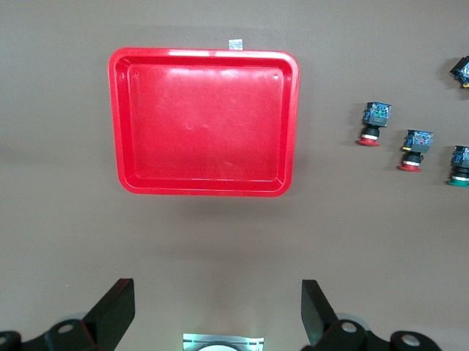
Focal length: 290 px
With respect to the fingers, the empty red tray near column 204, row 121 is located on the left.
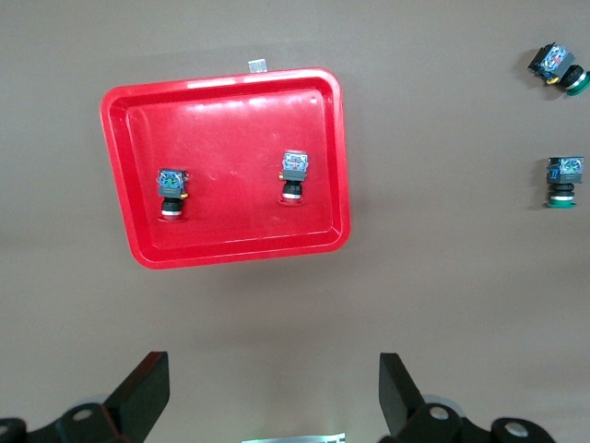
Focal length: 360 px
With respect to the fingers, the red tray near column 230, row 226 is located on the left.
